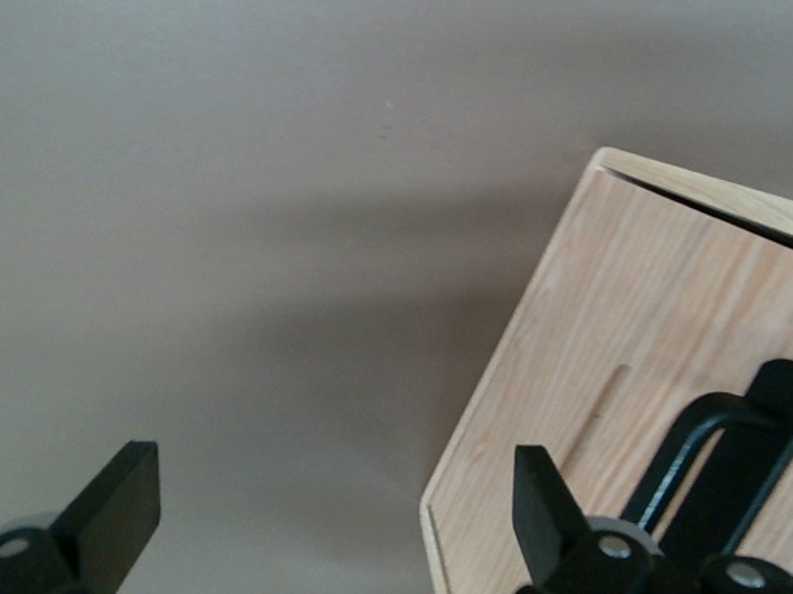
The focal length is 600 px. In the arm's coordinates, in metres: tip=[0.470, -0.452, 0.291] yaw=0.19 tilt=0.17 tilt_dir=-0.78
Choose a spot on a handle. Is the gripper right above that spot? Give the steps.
Handle: pixel (722, 447)
Where the gripper would land: (318, 185)
Offset right in the picture ~ 0.146 m
Offset up in the picture ~ -0.047 m
Picture right, in the arm's axes = (cos(yaw), sin(yaw)) = (cos(0.19), sin(0.19)) = (0.982, 0.189)
Picture up, in the arm's axes = (-sin(yaw), cos(yaw)) = (-0.189, 0.982)
Move = offset right * picture right + offset up * picture up = 0.146 * (0.982, 0.189) + (-0.047) * (-0.189, 0.982) = (0.152, -0.019) m
Goal = tip + move = (0.470, -0.452) + (0.152, -0.019) = (0.622, -0.471) m
Length of the move = sqrt(0.152**2 + (-0.019)**2) = 0.153 m
Lined up (within 0.02 m)? 0.153 >= 0.02, so no
